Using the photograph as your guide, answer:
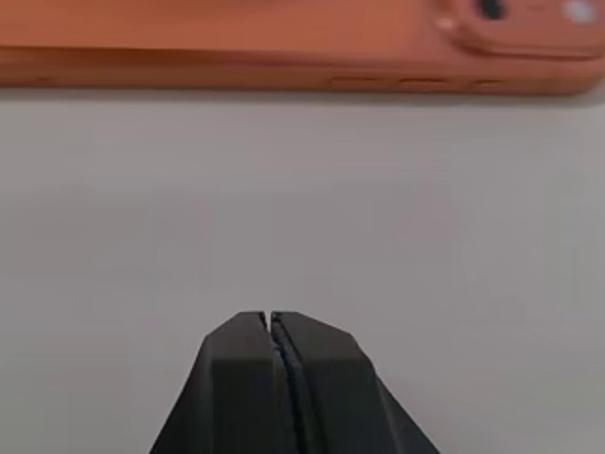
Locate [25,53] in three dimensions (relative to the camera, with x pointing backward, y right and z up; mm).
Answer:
(-140, -54, 34)

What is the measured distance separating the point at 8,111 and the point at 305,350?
9.3 centimetres

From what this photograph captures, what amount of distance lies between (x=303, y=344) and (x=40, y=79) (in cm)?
9.2

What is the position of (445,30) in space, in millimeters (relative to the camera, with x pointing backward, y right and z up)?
(-176, 32, 44)

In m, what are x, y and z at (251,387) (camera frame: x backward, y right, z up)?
(-0.072, -0.005, -0.016)

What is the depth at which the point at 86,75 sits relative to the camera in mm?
145

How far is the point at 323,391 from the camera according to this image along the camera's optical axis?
0.236ft

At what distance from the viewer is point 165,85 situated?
15.4 cm

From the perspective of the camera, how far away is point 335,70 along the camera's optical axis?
6.48 inches

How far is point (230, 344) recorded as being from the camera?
80 mm

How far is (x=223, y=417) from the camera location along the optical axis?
6.8 centimetres

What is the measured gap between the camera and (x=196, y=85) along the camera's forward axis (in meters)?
0.156

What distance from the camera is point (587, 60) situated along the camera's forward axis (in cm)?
18.6

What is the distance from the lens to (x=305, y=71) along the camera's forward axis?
0.162 m

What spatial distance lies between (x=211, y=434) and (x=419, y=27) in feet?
0.429

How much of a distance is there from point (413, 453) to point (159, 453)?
24mm

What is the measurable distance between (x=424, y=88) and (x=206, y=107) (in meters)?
0.053
